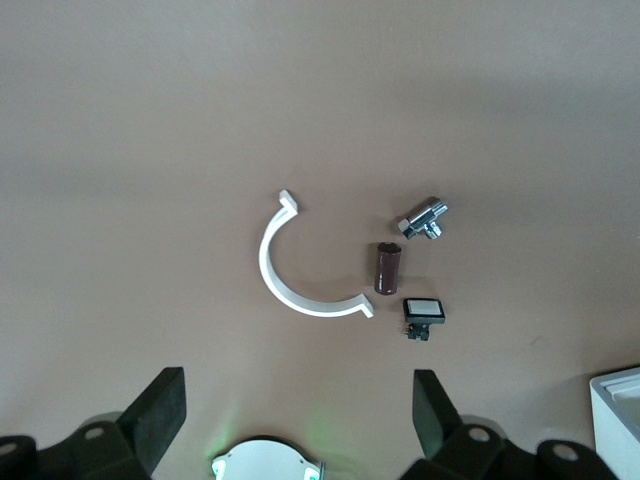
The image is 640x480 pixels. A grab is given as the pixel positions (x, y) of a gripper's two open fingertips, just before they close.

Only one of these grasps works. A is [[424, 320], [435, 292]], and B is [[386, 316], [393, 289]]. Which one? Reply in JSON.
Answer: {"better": "A", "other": "misses"}

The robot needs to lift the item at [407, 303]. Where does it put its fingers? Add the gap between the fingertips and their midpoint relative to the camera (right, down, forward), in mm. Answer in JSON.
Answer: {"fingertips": [[420, 326], [421, 285]], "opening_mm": 66, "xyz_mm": [130, 83, 516]}

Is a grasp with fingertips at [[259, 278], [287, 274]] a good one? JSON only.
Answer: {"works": true}

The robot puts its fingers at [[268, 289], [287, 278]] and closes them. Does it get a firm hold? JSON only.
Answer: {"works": true}

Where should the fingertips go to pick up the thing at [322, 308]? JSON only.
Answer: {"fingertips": [[279, 307], [288, 269]]}

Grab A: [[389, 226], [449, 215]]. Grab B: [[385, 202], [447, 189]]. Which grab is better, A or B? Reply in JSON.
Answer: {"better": "A", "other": "slips"}

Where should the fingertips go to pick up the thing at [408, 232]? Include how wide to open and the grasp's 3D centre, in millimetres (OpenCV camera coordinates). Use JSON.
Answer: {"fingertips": [[413, 202], [438, 238]], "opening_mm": 58, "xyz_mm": [123, -28, 464]}

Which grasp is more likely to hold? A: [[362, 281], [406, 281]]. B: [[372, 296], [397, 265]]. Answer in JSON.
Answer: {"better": "A", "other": "finger_hits_object"}

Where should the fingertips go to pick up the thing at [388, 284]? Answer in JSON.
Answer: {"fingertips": [[367, 265], [405, 266]]}

